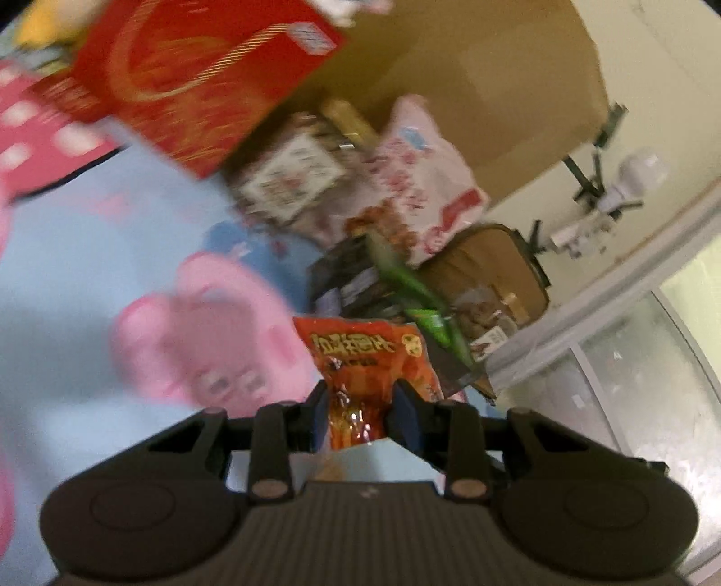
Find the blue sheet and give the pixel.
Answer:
(67, 342)

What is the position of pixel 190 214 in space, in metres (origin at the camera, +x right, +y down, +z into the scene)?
(-0.150, -0.080, 0.245)

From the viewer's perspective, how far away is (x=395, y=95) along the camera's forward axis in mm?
369

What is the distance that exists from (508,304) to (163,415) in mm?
483

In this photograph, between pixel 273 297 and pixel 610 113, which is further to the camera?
pixel 610 113

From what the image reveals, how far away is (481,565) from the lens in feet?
0.128

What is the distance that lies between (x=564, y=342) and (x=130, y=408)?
2.799 feet

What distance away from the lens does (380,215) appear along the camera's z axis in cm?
41.1

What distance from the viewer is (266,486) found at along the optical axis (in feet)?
0.198

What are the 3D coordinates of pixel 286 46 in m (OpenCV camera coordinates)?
(-0.068, -0.217, 0.207)

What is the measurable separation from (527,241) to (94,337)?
0.667 meters

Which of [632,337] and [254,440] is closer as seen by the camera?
[254,440]

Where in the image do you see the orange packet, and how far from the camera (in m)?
(367,360), 0.162 m

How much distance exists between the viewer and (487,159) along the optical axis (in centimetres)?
45.9

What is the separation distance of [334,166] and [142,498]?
32.4cm

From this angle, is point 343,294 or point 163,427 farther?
point 343,294

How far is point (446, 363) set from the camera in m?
0.340

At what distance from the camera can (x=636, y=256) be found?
664 mm

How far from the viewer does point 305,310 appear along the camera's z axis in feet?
1.029
